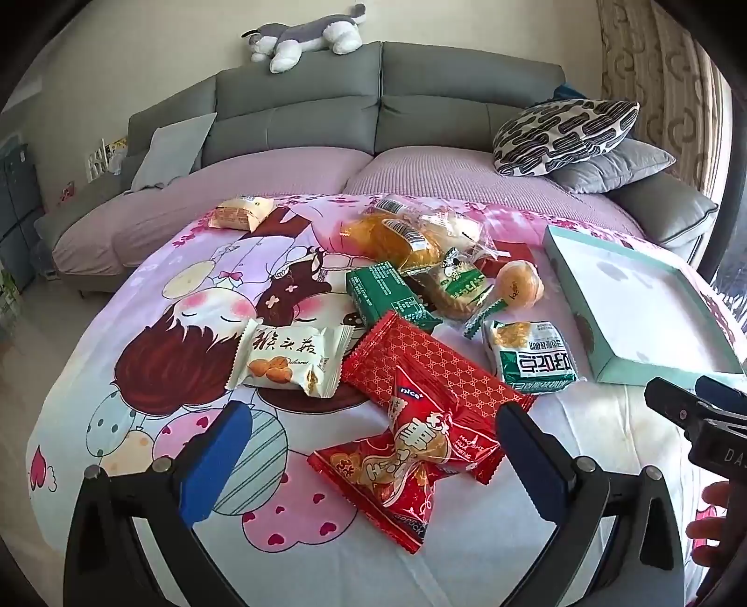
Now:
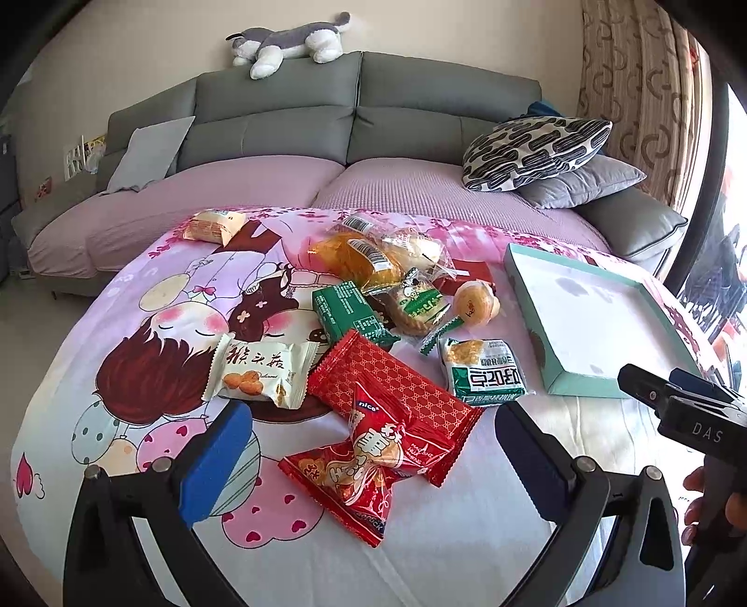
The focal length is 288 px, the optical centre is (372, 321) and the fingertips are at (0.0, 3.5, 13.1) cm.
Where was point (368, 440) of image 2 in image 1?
[411, 431]
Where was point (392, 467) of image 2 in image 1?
[438, 463]
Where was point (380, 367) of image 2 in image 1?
[422, 351]
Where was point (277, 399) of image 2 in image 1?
[308, 387]
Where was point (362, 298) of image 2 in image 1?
[400, 279]
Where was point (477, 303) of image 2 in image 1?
[521, 284]
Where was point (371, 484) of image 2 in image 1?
[413, 483]
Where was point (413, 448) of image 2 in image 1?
[461, 441]
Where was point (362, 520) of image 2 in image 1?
[400, 523]
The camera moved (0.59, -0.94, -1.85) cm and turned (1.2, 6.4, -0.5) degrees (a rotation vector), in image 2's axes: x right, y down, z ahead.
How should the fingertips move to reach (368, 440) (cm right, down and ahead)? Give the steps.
Same point in image 1: (411, 431)
Lens distortion: too large to triangulate
Estimated depth ≈ 13.7 cm
Right of the camera ≈ -0.2 cm
Down from the camera ≈ 6.0 cm
From the fingertips = (right, down, depth) − fingertips = (-0.2, 6.0, 13.7) − (0.0, 3.5, 13.1) = (-0.2, 2.5, 0.6) cm
Between the fingers? no
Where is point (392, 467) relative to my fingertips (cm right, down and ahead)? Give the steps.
Same point in image 1: (438, 463)
Lens distortion: too large to triangulate
Estimated depth ≈ 13.4 cm
Right of the camera ≈ 1.0 cm
Down from the camera ≈ 7.5 cm
From the fingertips = (right, down, depth) − fingertips = (1.0, 7.5, 13.4) − (0.0, 3.5, 13.1) = (1.0, 4.0, 0.3) cm
Between the fingers? no
